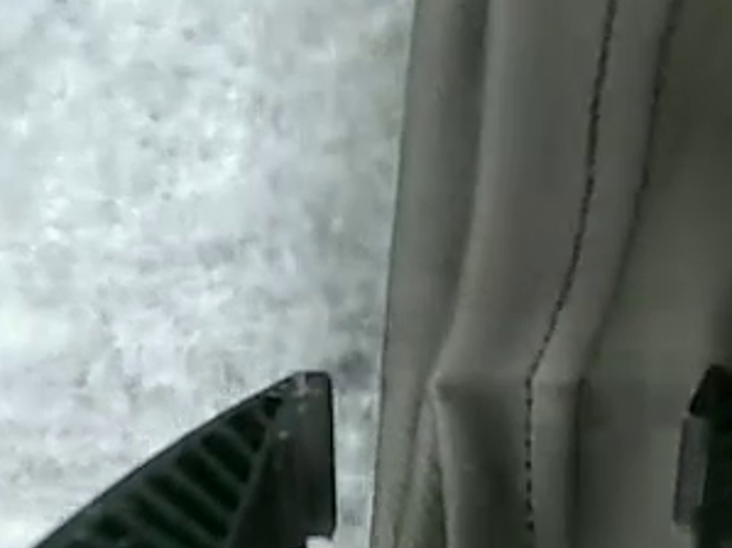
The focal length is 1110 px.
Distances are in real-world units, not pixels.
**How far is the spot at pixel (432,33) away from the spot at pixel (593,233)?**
Approximately 27 mm

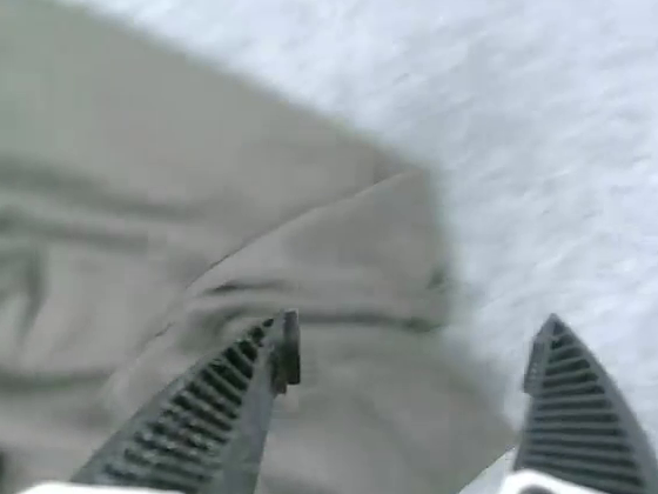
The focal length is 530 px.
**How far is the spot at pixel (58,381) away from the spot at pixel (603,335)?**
Approximately 249 mm

